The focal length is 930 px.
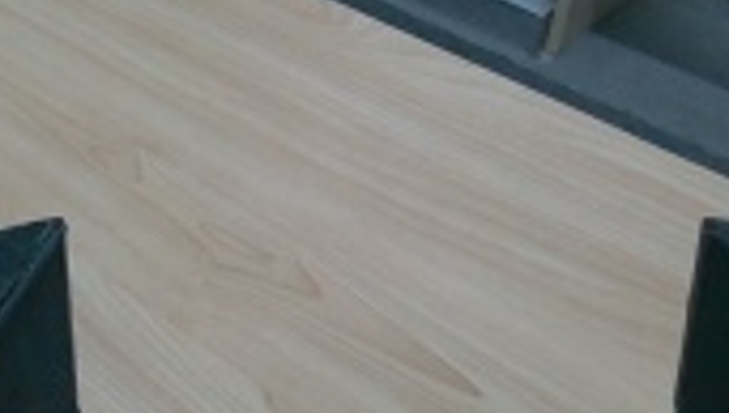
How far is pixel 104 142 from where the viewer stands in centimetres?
40.8

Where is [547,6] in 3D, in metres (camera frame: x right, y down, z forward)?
(0.301, -0.333, 1.569)

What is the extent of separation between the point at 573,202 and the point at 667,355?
0.087 m

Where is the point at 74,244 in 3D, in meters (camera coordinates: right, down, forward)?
(-0.115, 0.015, 0.359)

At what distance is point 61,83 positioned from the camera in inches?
17.33

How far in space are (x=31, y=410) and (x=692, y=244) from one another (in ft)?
1.169

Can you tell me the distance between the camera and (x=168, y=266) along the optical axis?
35.5 centimetres

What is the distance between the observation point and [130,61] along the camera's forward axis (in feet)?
1.504

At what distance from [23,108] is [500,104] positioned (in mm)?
229

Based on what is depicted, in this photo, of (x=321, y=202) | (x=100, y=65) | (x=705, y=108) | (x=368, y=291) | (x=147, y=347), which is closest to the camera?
(x=147, y=347)

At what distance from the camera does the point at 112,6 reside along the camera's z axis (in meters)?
0.497

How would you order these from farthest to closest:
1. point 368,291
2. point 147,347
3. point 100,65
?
1. point 100,65
2. point 368,291
3. point 147,347

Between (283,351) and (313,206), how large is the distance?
0.260 feet

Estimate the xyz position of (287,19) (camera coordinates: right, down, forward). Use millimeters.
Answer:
(-43, -102, 504)

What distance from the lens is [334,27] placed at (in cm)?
50.5

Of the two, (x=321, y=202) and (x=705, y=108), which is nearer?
(x=321, y=202)

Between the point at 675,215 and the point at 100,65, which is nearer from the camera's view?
the point at 675,215

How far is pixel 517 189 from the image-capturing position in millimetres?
414

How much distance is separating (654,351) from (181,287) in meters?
0.178

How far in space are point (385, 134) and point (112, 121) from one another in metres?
0.126

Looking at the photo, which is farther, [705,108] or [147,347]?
[705,108]

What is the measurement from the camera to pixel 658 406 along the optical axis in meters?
0.329

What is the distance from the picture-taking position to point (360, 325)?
0.343 metres
